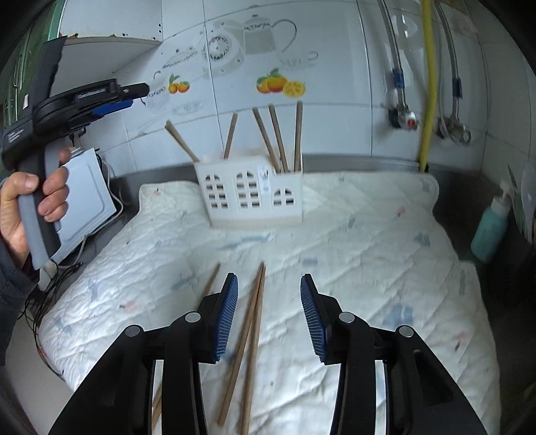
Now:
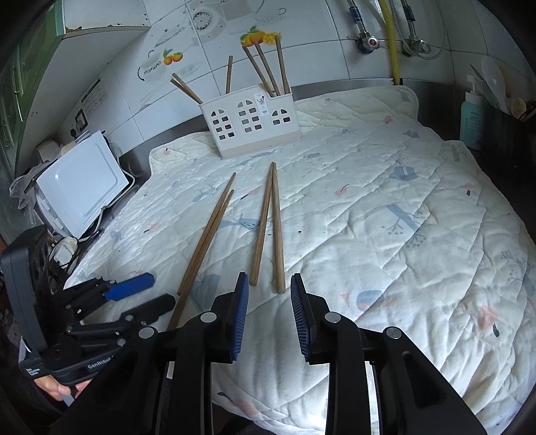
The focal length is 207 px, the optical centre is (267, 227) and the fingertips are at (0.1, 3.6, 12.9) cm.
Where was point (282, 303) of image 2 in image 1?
out of view
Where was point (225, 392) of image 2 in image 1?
out of view
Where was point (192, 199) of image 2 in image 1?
[170, 285]
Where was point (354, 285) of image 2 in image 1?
out of view
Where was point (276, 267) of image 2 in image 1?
[243, 413]
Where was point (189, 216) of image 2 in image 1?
[165, 311]
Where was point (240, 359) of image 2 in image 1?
out of view
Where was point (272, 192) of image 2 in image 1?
[254, 319]
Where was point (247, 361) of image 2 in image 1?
out of view
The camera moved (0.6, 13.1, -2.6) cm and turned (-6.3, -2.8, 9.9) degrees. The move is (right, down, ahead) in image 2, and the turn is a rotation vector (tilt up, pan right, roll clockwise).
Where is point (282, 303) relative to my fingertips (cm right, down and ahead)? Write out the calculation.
Same point in image 1: out of view, so can't triangulate
Depth by eye ≈ 15.4 cm
Right of the camera ≈ 1.1 cm
Down from the camera ≈ 5.9 cm
Offset = (right, down, depth) - fingertips = (1.1, 5.9, 15.4) - (0.1, 3.6, 12.9) = (1.0, 2.3, 2.5) cm
Would closing now pinch that exact spot? no
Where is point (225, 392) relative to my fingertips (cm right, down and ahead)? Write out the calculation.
Same point in image 1: out of view, so can't triangulate
Depth by eye ≈ 11.0 cm
Right of the camera ≈ -3.0 cm
Down from the camera ≈ 11.7 cm
Offset = (right, down, depth) - fingertips = (-3.0, 11.7, 11.0) - (0.1, 3.6, 12.9) = (-3.1, 8.1, -1.9) cm
Would closing now pinch that exact spot? no
